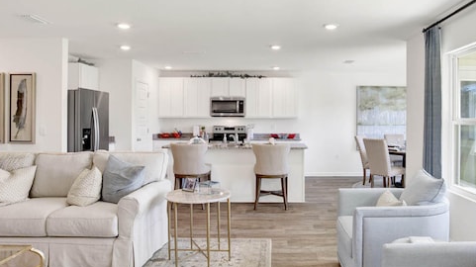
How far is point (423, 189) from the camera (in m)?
2.605
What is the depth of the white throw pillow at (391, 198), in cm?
280.9
